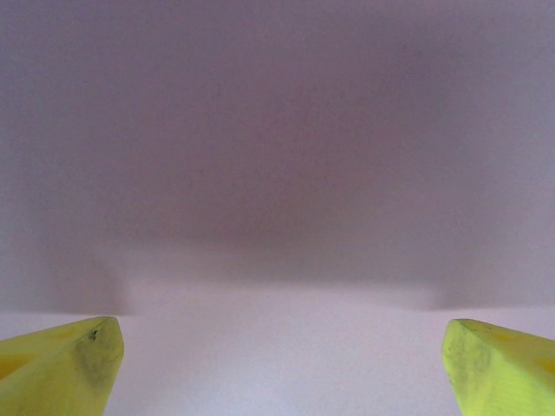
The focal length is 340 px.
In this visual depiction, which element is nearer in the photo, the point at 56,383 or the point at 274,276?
the point at 56,383

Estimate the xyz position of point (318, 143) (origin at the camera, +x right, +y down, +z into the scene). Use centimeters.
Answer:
(1.0, -1.6, 8.6)

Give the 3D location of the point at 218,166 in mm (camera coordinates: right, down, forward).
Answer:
(-15, -11, 88)

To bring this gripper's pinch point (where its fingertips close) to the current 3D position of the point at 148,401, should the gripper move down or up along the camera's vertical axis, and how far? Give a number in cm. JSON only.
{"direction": "down", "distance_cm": 3.8}

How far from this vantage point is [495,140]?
0.281 ft

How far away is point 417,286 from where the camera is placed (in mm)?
101

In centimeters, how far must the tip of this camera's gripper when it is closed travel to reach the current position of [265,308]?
1.0

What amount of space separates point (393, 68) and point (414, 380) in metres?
0.099

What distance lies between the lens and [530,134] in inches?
3.36

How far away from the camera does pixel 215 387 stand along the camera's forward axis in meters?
0.115

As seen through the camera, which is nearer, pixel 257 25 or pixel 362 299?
pixel 257 25

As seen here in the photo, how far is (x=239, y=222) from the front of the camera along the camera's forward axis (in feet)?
0.308

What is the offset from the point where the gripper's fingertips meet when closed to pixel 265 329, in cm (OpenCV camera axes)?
(-0.5, 0.8, 1.1)

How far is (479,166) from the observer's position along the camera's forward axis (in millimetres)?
88

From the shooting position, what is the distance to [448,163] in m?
0.088

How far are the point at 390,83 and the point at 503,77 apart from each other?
27 mm

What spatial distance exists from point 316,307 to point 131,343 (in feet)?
0.198

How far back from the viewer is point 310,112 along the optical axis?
84mm

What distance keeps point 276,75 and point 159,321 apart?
0.080 metres

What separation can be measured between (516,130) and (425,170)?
24 mm

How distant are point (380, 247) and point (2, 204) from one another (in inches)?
4.14

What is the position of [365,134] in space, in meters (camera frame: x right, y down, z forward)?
(0.022, -0.018, 0.085)

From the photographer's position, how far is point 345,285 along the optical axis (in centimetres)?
10.1

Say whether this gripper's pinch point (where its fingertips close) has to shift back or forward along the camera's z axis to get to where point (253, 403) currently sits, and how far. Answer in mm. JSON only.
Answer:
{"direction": "forward", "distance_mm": 22}

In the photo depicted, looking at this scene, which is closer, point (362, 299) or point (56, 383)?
point (56, 383)
